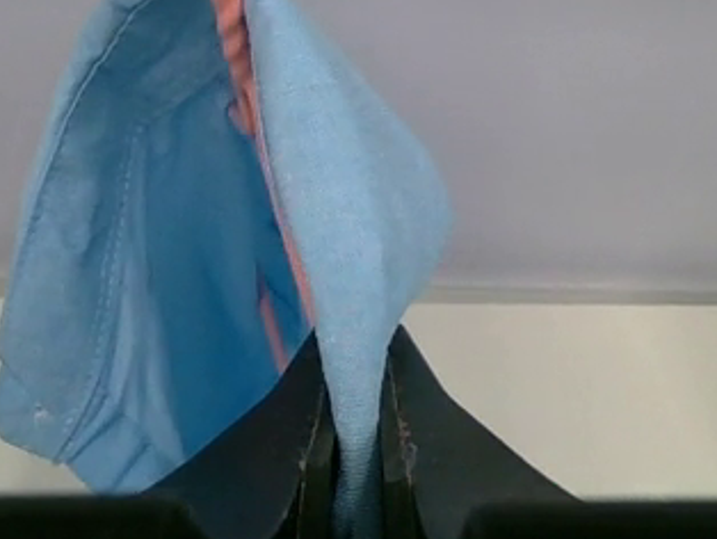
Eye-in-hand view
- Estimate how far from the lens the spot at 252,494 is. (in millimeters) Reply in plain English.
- I'd say 80 mm.
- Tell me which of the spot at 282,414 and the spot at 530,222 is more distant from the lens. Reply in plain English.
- Looks like the spot at 530,222.
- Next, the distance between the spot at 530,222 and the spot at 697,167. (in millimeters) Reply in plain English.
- About 126 mm apart.
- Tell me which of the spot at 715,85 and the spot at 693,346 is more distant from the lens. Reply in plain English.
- the spot at 693,346
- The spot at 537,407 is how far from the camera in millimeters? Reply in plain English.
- Looks like 636 mm.
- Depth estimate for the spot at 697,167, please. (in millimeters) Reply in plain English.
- Roughly 633 mm from the viewpoint.
